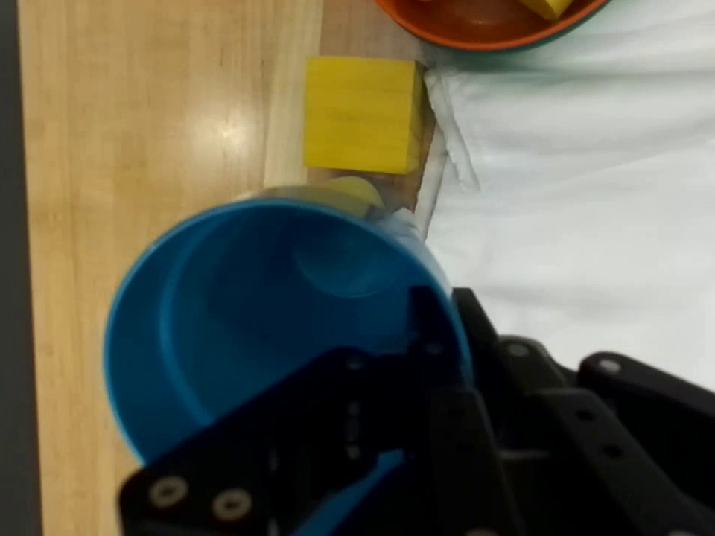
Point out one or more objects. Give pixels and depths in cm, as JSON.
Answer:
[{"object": "small yellow block", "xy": [359, 116], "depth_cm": 25.0}, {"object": "blue cup", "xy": [265, 298], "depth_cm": 22.1}]

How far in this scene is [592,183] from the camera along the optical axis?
276mm

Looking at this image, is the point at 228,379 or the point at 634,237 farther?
the point at 634,237

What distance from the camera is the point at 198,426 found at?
175mm

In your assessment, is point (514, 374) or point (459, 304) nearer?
point (514, 374)

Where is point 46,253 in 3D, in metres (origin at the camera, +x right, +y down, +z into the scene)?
(-0.218, -0.010, 0.380)

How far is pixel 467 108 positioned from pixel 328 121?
0.07 metres

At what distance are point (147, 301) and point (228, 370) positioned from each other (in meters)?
0.05

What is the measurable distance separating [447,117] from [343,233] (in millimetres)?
87

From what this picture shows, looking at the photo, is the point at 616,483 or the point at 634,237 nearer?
the point at 616,483

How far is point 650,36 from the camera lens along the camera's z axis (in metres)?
0.24

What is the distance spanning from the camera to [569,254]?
0.29 metres

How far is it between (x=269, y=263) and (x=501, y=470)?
0.16 meters

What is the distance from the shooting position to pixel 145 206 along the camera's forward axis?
0.35m

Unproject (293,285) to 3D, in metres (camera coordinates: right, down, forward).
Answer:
(-0.028, 0.008, 0.238)

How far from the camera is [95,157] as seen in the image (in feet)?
1.15

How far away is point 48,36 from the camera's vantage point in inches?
13.32

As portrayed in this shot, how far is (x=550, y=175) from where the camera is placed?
27.5cm
